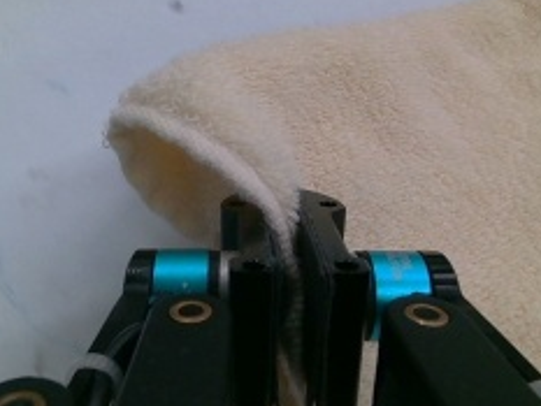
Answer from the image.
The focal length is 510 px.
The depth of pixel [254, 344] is 8.0cm.
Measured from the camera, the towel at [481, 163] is 16.5cm away.
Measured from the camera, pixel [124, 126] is 10.8cm away.
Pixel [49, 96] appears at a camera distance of 15.4cm.
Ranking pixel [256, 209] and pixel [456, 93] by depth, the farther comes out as pixel [456, 93].
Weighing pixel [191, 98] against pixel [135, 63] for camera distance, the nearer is pixel [191, 98].
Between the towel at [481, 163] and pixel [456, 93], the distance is 2.9cm.
